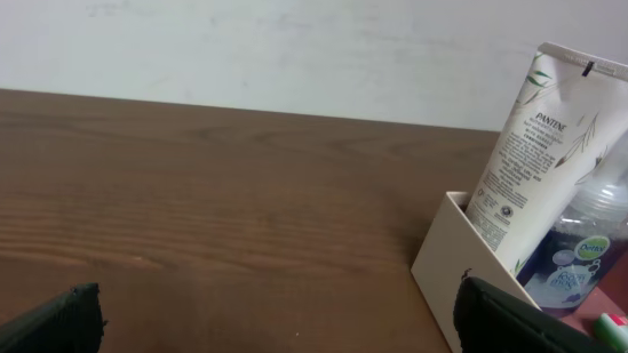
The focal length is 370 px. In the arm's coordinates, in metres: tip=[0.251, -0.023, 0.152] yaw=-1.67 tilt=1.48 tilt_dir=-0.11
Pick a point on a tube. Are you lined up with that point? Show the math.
Tube: at (572, 114)
Spot straight below the gripper: below the picture
Error right in the picture ≈ 0.177 m
Error up in the picture ≈ 0.138 m
Picture right, in the arm's axes = (cos(yaw), sin(yaw)) = (cos(-1.67), sin(-1.67)) = (-0.099, -0.995)
Picture up, in the arm's axes = (-sin(yaw), cos(yaw)) = (0.995, -0.099)
Move = error right * picture right + error up * picture up = 0.177 * (-0.099, -0.995) + 0.138 * (0.995, -0.099) = (0.120, -0.190) m
Target = tip + move = (0.251, -0.023) + (0.120, -0.190) = (0.371, -0.213) m
Distance to move = sqrt(0.120^2 + (-0.190)^2) = 0.225 m
Lined up (within 0.02 m)? 0.225 >= 0.02, so no
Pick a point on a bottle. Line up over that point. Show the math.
Bottle: at (590, 237)
Spot straight below the gripper: below the picture
Error right in the picture ≈ 0.243 m
Error up in the picture ≈ 0.137 m
Picture right, in the arm's axes = (cos(yaw), sin(yaw)) = (cos(-1.67), sin(-1.67)) = (-0.099, -0.995)
Picture up, in the arm's axes = (-sin(yaw), cos(yaw)) = (0.995, -0.099)
Move = error right * picture right + error up * picture up = 0.243 * (-0.099, -0.995) + 0.137 * (0.995, -0.099) = (0.112, -0.255) m
Target = tip + move = (0.251, -0.023) + (0.112, -0.255) = (0.363, -0.278) m
Distance to move = sqrt(0.112^2 + (-0.255)^2) = 0.279 m
Lined up before moving (within 0.02 m)? 0.279 >= 0.02, so no
